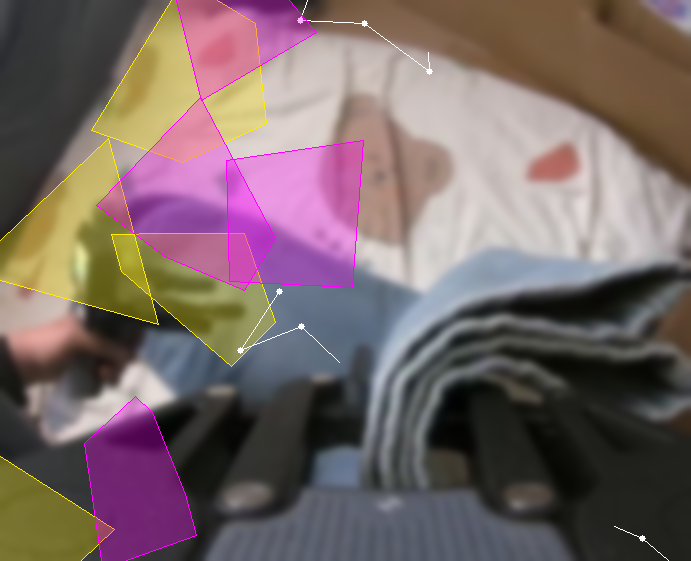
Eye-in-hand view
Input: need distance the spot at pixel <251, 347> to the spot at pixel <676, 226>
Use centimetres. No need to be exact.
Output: 59 centimetres
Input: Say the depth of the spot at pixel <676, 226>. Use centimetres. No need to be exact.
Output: 51 centimetres
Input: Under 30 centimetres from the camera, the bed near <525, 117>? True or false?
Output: False
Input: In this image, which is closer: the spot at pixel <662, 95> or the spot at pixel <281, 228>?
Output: The spot at pixel <662, 95>
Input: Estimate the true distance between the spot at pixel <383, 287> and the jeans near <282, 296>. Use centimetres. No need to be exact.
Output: 14 centimetres
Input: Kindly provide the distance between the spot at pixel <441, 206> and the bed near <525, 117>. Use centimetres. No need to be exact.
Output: 18 centimetres
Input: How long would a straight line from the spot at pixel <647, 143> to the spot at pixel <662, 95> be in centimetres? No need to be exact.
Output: 12 centimetres
